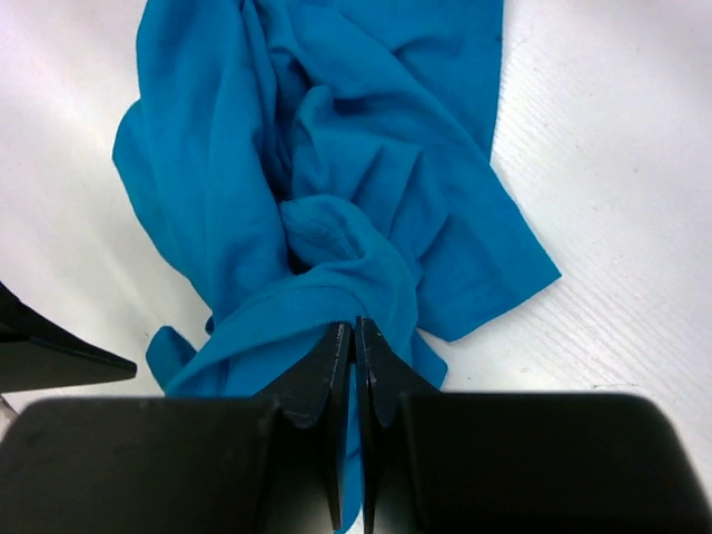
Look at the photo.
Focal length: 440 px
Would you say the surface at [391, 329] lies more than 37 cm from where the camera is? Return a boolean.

false

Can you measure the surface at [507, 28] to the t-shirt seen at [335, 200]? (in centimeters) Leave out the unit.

13.4

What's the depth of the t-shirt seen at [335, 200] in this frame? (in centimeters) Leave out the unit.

19.0

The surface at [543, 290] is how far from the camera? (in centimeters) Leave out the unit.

22.9

